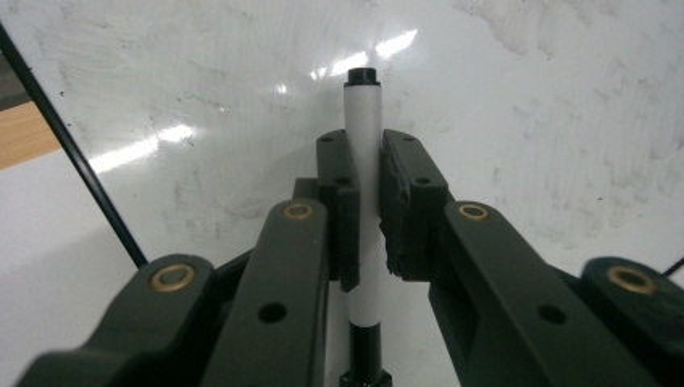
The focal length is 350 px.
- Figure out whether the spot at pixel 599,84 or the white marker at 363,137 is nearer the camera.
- the white marker at 363,137
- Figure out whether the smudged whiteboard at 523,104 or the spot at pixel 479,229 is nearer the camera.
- the spot at pixel 479,229
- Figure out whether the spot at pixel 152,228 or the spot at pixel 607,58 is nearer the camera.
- the spot at pixel 152,228
